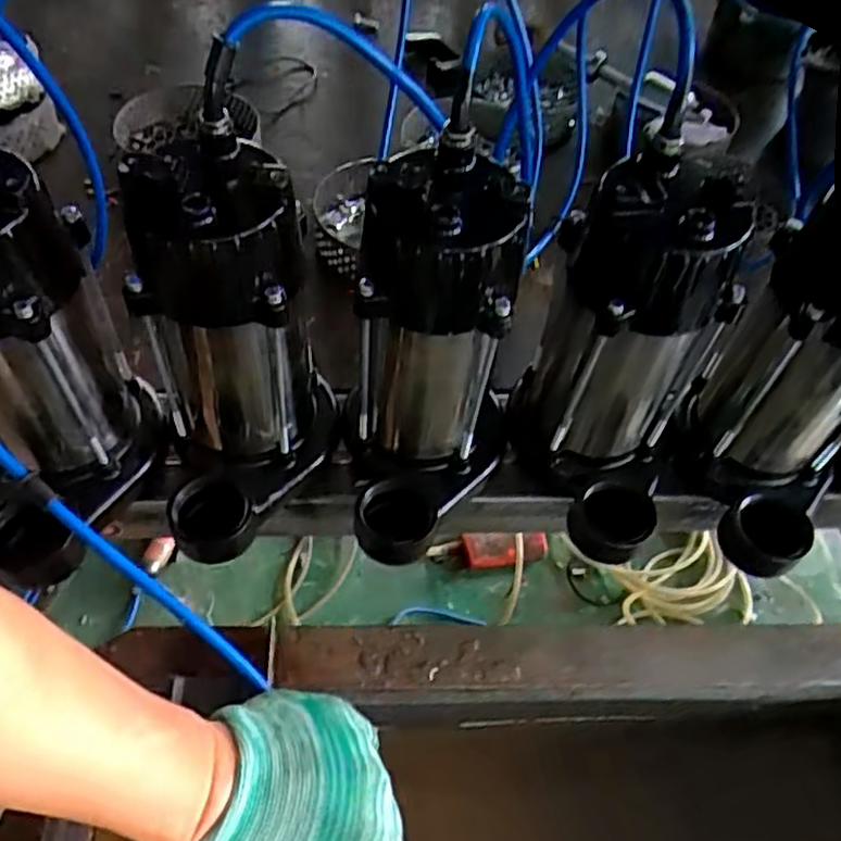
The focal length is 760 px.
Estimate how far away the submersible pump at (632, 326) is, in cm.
48.3
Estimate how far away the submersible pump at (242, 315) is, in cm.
47.0
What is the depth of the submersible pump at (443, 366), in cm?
47.3
